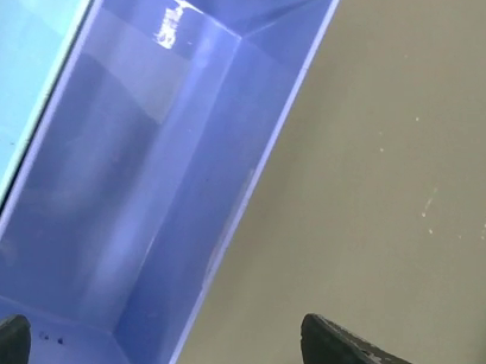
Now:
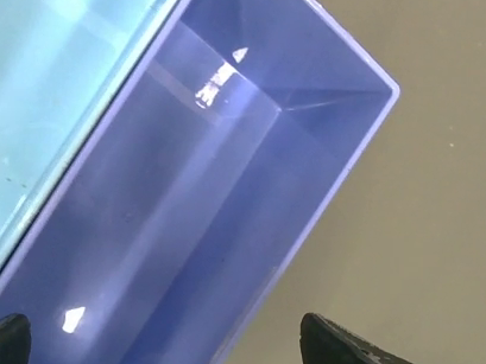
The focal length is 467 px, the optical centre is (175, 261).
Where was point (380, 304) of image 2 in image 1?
[315, 299]
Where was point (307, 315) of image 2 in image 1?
on the gripper
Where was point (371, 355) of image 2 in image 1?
on the gripper
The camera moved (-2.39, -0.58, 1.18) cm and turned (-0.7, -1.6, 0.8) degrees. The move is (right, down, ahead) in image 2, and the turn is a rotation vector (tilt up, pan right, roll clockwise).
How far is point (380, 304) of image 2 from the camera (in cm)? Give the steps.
Same point in image 1: (315, 299)
Lens distortion: small
Corrected for the turn = (315, 299) rotated by (0.7, 1.6, -0.8) degrees = (330, 292)
Disparity in x = 330 - 380 = -50 px
Pixels from centre = 330 - 175 = 155 px
Depth = (focal length × move right - pixels from centre × move ahead) / disparity = (467 × (-2.39) - 155 × 1.18) / (-50) = (-1116.13 - 182.9) / (-50) = -1299.03 / (-50) = 26.0 cm
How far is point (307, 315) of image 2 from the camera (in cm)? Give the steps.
Same point in image 1: it moves with the camera, so can't triangulate
Depth by eye ≈ 14.7 cm
